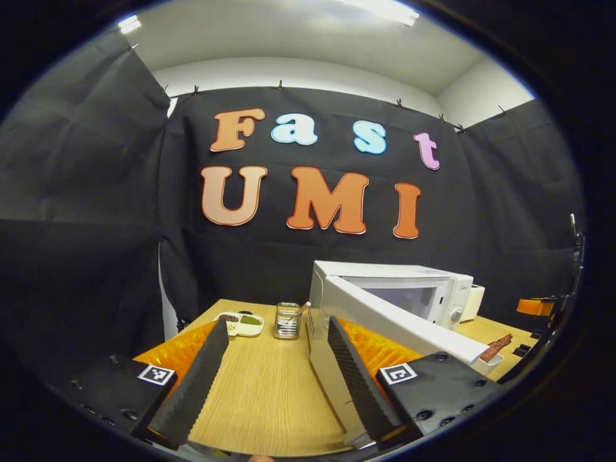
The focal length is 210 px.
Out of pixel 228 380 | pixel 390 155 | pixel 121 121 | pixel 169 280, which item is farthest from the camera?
pixel 390 155

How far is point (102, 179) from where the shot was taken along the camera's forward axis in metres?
0.46

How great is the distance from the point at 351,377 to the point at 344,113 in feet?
4.17

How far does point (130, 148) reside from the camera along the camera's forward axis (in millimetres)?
606

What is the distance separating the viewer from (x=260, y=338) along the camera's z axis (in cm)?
51.0

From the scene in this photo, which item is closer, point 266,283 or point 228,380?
point 228,380

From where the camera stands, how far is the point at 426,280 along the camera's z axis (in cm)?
43.6

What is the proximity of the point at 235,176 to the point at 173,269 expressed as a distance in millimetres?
638

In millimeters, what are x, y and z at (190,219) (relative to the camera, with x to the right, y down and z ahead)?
(-571, -66, 892)

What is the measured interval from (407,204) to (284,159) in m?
0.68

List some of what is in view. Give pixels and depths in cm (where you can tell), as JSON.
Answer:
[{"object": "food", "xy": [497, 347]}, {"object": "wire utensil holder", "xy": [288, 320]}, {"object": "divided condiment plate", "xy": [243, 325], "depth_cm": 55.2}, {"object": "door", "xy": [398, 321]}]

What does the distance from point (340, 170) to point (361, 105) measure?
0.59 meters

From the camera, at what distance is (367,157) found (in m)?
0.98

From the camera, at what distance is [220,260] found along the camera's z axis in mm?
892

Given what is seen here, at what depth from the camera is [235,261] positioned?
895mm

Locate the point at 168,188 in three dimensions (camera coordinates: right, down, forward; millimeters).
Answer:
(-718, -261, 881)

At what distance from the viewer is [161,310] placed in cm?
80.5

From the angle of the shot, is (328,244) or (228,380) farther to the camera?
(328,244)
